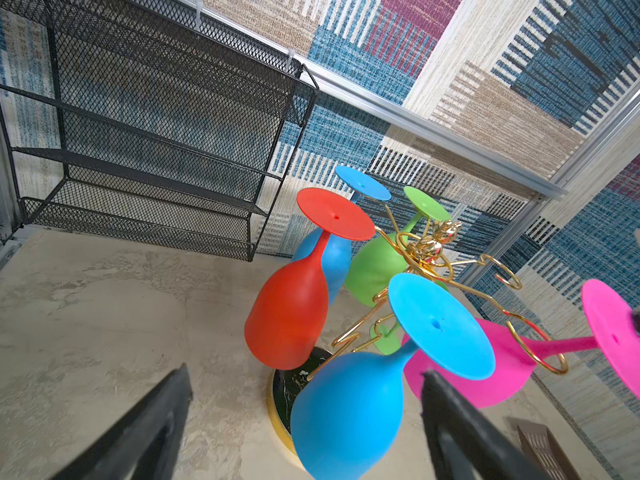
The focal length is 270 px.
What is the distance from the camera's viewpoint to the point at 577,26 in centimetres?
53.5

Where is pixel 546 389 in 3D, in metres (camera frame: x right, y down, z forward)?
(0.603, 0.372, 0.768)

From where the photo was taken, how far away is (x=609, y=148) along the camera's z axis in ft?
2.348

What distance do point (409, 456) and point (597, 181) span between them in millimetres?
786

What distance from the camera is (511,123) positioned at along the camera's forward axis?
639 mm

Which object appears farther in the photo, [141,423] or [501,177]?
[501,177]

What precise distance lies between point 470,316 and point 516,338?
2.74 inches

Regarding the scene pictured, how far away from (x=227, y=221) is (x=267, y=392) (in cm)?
31.1

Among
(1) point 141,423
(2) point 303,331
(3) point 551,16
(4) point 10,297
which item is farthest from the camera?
(3) point 551,16

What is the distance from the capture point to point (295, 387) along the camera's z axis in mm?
418

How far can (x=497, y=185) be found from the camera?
0.763m

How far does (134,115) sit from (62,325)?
12.46 inches

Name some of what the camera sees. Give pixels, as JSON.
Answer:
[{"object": "pink wine glass", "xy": [621, 345]}]

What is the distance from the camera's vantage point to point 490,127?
0.633 metres

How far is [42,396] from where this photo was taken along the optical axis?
29.5cm

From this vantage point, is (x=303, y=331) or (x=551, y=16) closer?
(x=303, y=331)

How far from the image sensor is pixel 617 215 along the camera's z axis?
68.8 cm

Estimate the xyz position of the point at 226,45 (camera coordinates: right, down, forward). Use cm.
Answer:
(-13.4, -26.0, 37.0)
